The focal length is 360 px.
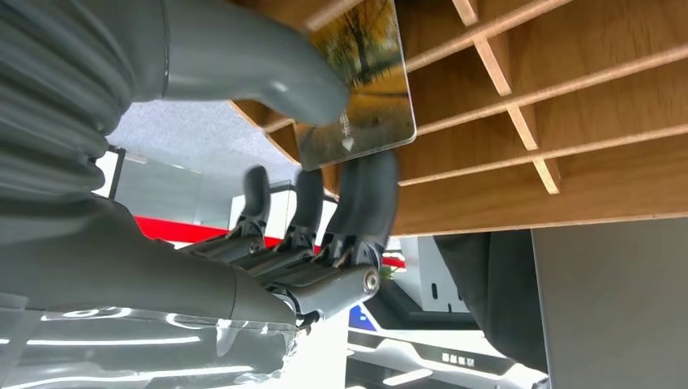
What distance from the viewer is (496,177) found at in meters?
0.172

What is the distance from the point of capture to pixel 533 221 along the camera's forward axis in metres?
0.155

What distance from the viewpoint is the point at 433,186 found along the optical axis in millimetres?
197

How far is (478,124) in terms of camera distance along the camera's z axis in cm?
15.4

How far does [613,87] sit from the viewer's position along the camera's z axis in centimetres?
12.0

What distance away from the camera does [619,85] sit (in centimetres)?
11.9

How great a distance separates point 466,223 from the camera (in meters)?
0.177
